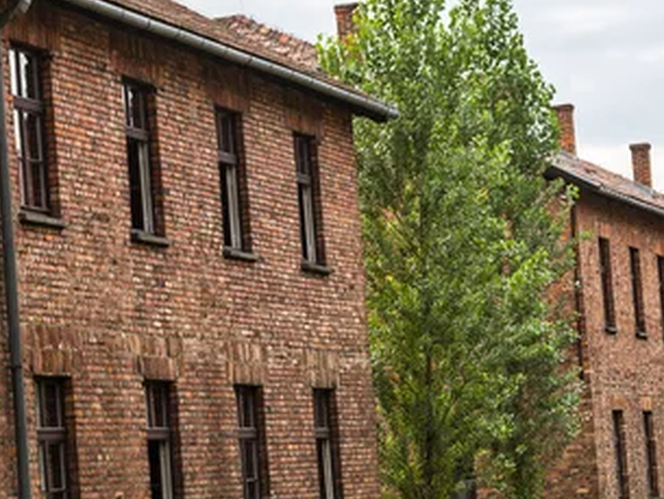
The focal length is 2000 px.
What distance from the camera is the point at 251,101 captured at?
76.9 feet

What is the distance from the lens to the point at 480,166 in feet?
93.8

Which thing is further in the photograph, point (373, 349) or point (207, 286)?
point (373, 349)

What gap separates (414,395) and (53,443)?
9224 mm

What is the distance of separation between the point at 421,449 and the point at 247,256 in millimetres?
5887

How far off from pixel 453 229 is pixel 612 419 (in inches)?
466

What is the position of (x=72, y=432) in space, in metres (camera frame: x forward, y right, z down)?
(19.05, -2.45, 1.73)

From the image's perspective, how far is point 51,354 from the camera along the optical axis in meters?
18.7

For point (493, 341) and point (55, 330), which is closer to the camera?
point (55, 330)

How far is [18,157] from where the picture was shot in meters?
18.9

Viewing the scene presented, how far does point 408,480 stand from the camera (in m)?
27.7

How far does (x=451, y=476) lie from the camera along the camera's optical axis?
27.7 m

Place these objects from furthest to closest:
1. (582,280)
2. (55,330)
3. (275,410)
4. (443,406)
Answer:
(582,280), (443,406), (275,410), (55,330)

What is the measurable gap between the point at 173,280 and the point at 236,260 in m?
1.59

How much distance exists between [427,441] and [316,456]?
348 centimetres

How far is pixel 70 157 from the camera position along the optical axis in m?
19.6

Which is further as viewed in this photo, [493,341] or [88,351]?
[493,341]

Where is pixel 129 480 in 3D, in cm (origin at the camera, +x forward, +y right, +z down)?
(1989, -200, 228)

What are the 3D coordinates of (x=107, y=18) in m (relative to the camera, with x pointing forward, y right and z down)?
(20.32, -2.25, -2.31)

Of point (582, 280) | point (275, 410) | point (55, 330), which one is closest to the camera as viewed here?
point (55, 330)

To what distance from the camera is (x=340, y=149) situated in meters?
25.8

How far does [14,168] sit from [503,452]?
15273 mm

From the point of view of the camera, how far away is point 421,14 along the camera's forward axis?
96.8ft
